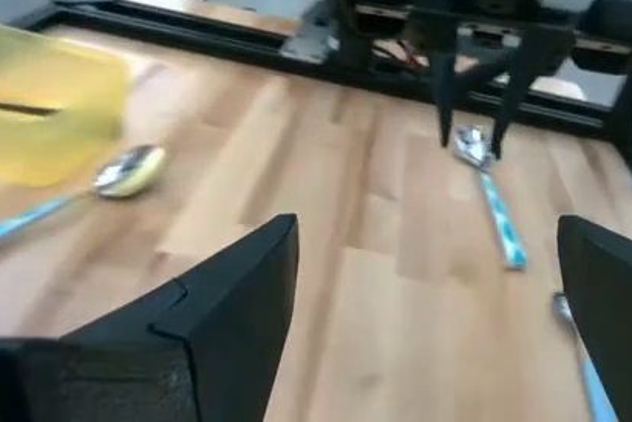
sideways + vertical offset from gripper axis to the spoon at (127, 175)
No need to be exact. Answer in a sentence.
It's 22 centimeters left and 10 centimeters down in the gripper's frame.
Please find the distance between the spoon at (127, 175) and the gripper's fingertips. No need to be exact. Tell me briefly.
Around 36 centimeters, I'd say.
